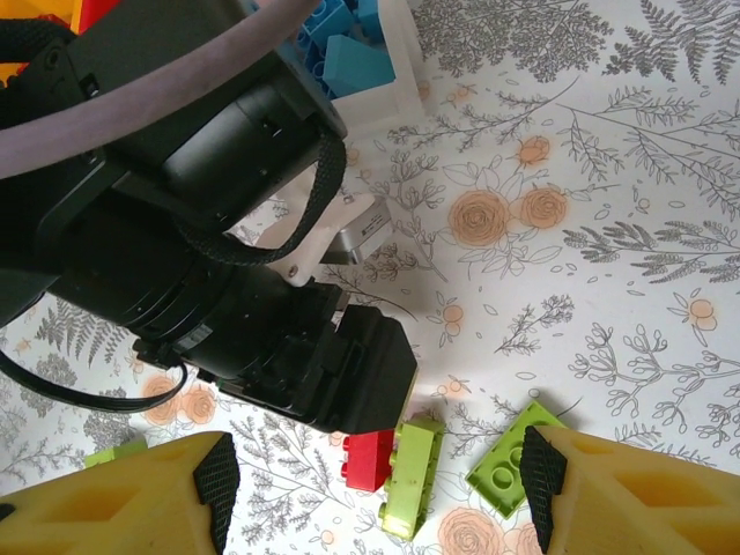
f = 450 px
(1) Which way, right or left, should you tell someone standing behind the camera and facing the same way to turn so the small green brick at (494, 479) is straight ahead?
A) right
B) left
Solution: A
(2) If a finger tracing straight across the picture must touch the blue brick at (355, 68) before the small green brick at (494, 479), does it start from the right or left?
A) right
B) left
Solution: B
